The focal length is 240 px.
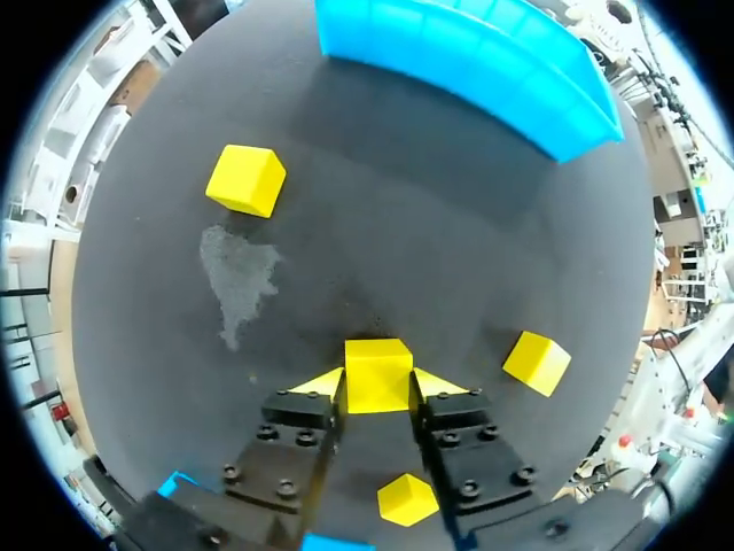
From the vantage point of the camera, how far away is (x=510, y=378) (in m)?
0.14

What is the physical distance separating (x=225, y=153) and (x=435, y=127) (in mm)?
131

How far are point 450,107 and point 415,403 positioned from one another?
0.613 ft

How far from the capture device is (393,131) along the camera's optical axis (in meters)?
0.13

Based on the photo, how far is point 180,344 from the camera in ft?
0.39

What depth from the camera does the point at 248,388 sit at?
0.12m

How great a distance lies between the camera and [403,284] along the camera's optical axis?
0.13m

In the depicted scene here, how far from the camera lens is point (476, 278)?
13.8 cm

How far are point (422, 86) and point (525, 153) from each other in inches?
3.69

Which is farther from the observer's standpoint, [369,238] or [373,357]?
[369,238]

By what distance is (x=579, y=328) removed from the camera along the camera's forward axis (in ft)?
0.49

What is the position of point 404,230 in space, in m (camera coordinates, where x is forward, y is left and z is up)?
(0.134, -0.015, 0.028)

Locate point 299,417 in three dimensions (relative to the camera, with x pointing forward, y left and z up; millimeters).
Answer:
(69, 26, -46)

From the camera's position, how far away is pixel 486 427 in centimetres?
6.2

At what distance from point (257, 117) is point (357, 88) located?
7.3 centimetres

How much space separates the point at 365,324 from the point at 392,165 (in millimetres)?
94

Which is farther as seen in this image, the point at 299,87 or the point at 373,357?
the point at 299,87

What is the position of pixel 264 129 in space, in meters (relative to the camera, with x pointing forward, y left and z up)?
(0.126, 0.076, 0.101)

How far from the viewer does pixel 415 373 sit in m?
0.10
